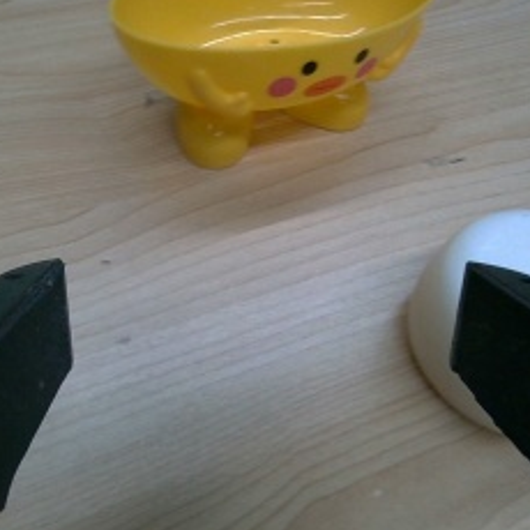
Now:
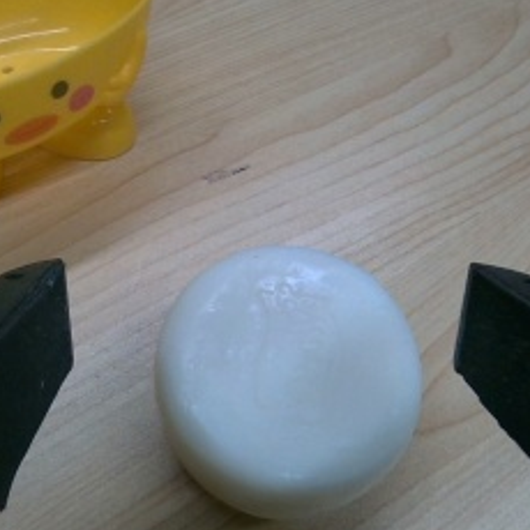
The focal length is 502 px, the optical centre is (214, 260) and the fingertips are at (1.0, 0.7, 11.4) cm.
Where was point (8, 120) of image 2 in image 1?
[317, 73]
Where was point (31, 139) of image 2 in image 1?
[318, 94]
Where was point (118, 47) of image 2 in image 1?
[406, 31]
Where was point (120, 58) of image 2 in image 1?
[399, 42]
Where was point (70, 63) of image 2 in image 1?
[378, 35]
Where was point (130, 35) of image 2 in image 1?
[412, 24]
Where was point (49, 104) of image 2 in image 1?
[349, 67]
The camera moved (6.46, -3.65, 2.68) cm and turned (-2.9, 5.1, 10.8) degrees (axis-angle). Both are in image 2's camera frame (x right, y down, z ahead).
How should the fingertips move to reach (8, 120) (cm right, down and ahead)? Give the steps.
Match in image 1: (317, 73)
Lens distortion: small
With the camera's turn undone = (317, 73) rotated by (2.9, -5.1, -10.8) degrees = (234, 34)
Disparity in x = 234 - 8 = 226 px
Pixels from centre = 234 - 214 = 20 px
Depth = (focal length * move right - pixels from centre * move ahead) / disparity = (502 * 6.46 - 20 * 2.68) / 226 = (3242.92 - 53.6) / 226 = 3189.32 / 226 = 14.1 cm
Right of the camera = (x - centre x) * depth / focal length = (8 - 214) * 14.1 / 502 = -5.8 cm
Down from the camera = (y - centre y) * depth / focal length = (120 - 260) * 14.1 / 502 = -3.9 cm
From the fingertips = (right, down, depth) - fingertips = (-5.8, -3.9, 14.1) - (1.0, 0.7, 11.4) = (-6.8, -4.6, 2.7) cm
Between the fingers? no
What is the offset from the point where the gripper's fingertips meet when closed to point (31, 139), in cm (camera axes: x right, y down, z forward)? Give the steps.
Match in image 1: (318, 94)
Lens distortion: small
With the camera's turn undone = (318, 94) rotated by (2.9, -5.1, -10.8) degrees = (239, 55)
Disparity in x = 239 - 31 = 208 px
Pixels from centre = 239 - 214 = 25 px
Depth = (focal length * move right - pixels from centre * move ahead) / disparity = (502 * 6.46 - 25 * 2.68) / 208 = (3242.92 - 67) / 208 = 3175.92 / 208 = 15.3 cm
Right of the camera = (x - centre x) * depth / focal length = (31 - 214) * 15.3 / 502 = -5.6 cm
Down from the camera = (y - centre y) * depth / focal length = (139 - 260) * 15.3 / 502 = -3.7 cm
From the fingertips = (right, down, depth) - fingertips = (-5.6, -3.7, 15.3) - (1.0, 0.7, 11.4) = (-6.6, -4.4, 3.9) cm
Between the fingers? no
